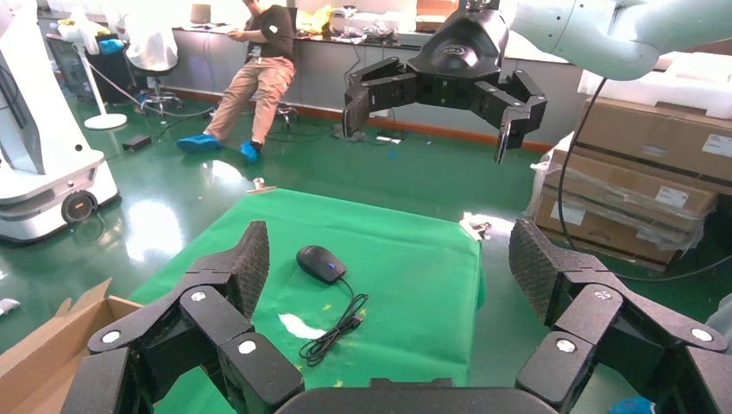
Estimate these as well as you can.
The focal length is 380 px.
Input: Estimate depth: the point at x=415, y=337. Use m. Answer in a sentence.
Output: It's roughly 0.61 m from the lens.
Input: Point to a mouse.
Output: x=320, y=264
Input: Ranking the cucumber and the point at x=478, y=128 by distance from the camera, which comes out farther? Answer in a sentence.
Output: I can't spot any cucumber.
